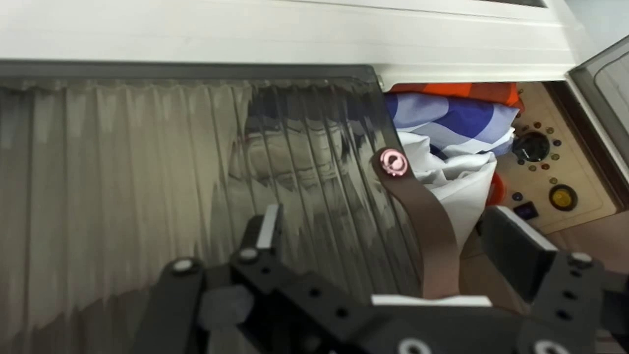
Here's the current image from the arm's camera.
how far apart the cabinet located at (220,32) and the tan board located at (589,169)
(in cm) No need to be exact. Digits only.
29

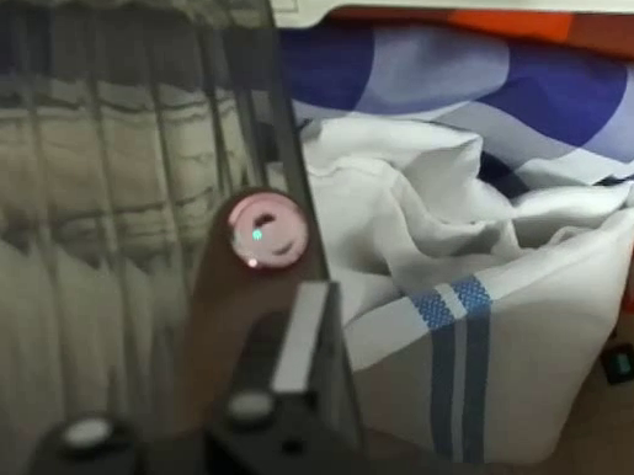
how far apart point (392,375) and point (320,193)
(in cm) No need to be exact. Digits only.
8

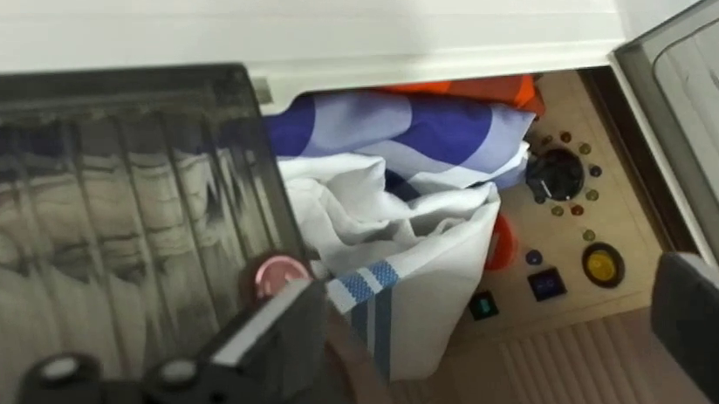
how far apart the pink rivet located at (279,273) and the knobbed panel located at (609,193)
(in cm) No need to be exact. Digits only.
21

